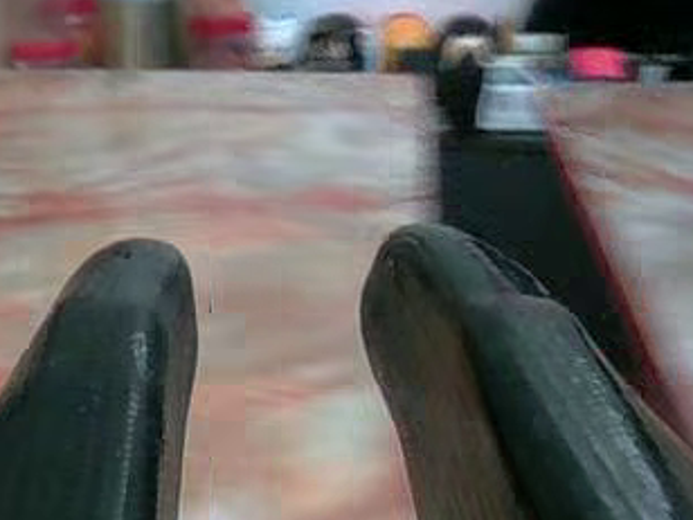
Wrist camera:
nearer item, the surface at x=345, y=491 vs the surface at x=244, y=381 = surface at x=345, y=491
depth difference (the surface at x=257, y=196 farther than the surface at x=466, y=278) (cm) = 47
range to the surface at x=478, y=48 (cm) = 136
